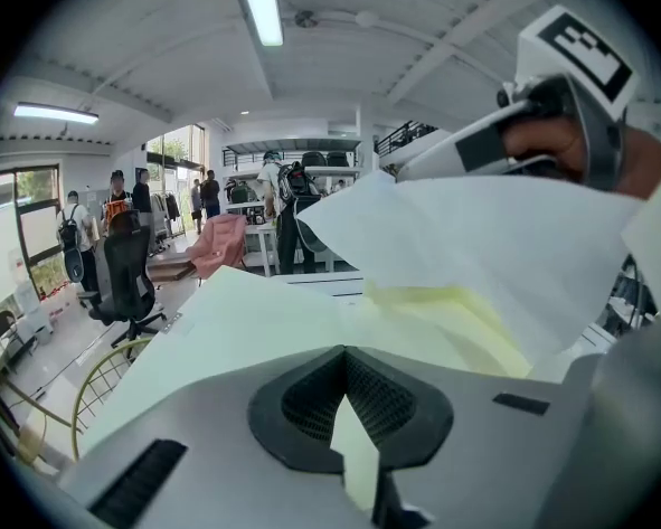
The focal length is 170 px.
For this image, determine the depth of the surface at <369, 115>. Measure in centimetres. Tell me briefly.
Measured from the camera, the surface at <369, 115> is 209.2 cm away.

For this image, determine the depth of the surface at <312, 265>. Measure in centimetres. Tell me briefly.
Measured from the camera, the surface at <312, 265> is 162.0 cm away.

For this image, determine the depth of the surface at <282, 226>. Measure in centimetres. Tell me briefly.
Measured from the camera, the surface at <282, 226> is 130.5 cm away.

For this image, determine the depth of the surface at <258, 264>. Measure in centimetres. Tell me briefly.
Measured from the camera, the surface at <258, 264> is 236.1 cm away.

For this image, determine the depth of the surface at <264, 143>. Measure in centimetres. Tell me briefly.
Measured from the camera, the surface at <264, 143> is 193.5 cm away.

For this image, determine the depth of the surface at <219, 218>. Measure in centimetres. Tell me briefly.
Measured from the camera, the surface at <219, 218> is 206.9 cm away.

